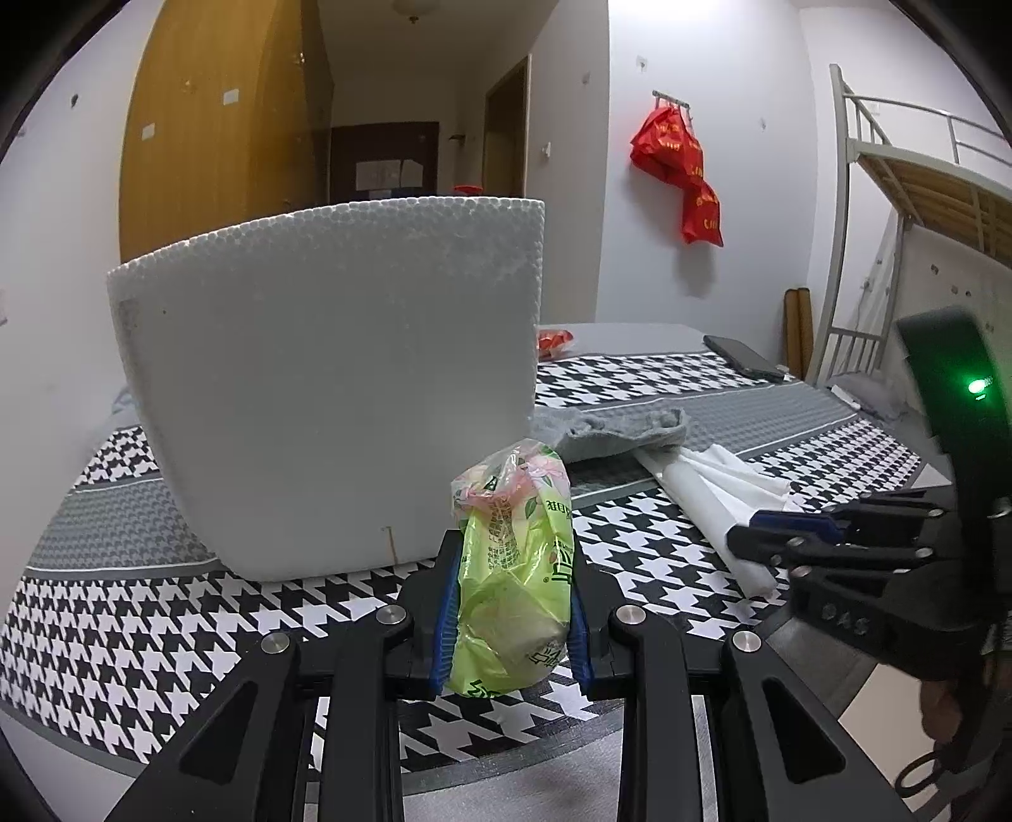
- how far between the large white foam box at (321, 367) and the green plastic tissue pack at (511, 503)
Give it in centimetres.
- The Euclidean distance from the large white foam box at (321, 367) to the green plastic tissue pack at (511, 503) measures 8.0 cm.
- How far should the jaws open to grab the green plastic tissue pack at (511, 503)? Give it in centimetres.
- The width of the green plastic tissue pack at (511, 503) is 2.9 cm.
